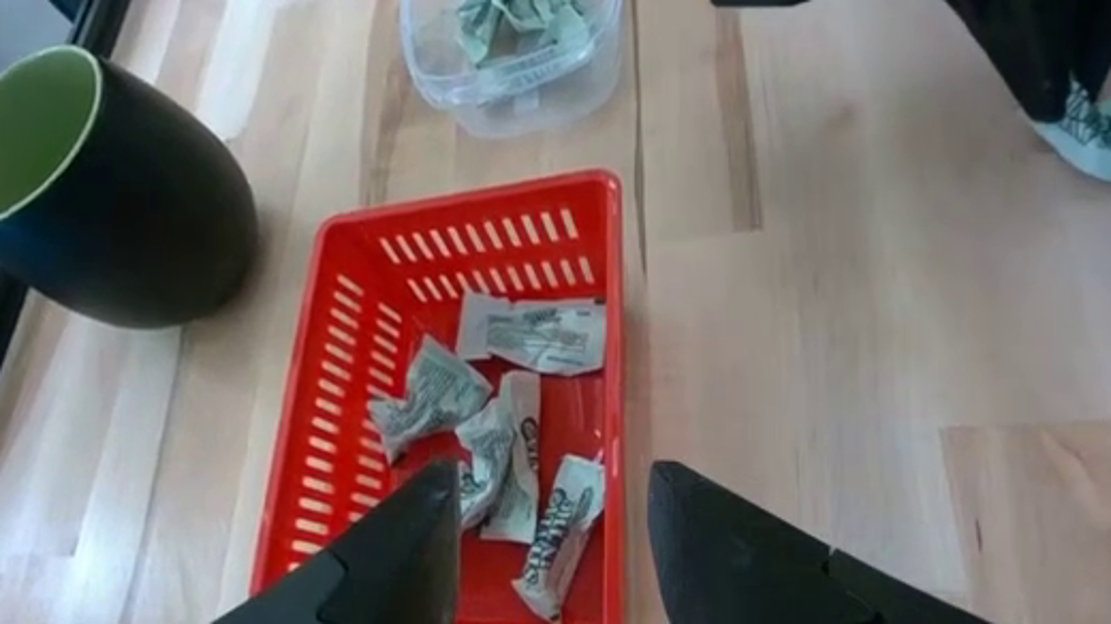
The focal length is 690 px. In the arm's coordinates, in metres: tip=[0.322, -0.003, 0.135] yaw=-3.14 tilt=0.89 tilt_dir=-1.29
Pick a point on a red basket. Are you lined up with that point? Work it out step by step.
Red basket: pixel (445, 428)
Going straight down, the gripper lands at: (635, 588)
Gap right in the image ≈ -0.070 m
Gap up in the image ≈ 0.069 m
Image right, in the arm's axes = (cos(yaw), sin(yaw)) = (cos(-3.14), sin(-3.14)) = (-1.000, -0.002)
Image up, in the arm's axes = (-sin(yaw), cos(yaw)) = (0.002, -1.000)
Move = gap right × image right + gap up × image up = -0.070 × (-1.000, -0.002) + 0.069 × (0.002, -1.000) = (0.070, -0.069) m
Goal = tip + move = (0.322, -0.003) + (0.070, -0.069) = (0.392, -0.072) m
Length of the move = √(0.070² + (-0.069)²) = 0.098 m
Lined up (within 0.02 m)? 0.098 ≥ 0.02, so no
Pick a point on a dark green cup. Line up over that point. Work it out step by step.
Dark green cup: pixel (105, 182)
Going straight down, the gripper lands at: (635, 588)
Gap right in the image ≈ -0.175 m
Gap up in the image ≈ 0.148 m
Image right, in the arm's axes = (cos(yaw), sin(yaw)) = (cos(-3.14), sin(-3.14)) = (-1.000, -0.002)
Image up, in the arm's axes = (-sin(yaw), cos(yaw)) = (0.002, -1.000)
Move = gap right × image right + gap up × image up = -0.175 × (-1.000, -0.002) + 0.148 × (0.002, -1.000) = (0.175, -0.148) m
Goal = tip + move = (0.322, -0.003) + (0.175, -0.148) = (0.497, -0.151) m
Length of the move = √(0.175² + (-0.148)²) = 0.229 m
Already lined up (within 0.02 m)? 0.229 ≥ 0.02, so no
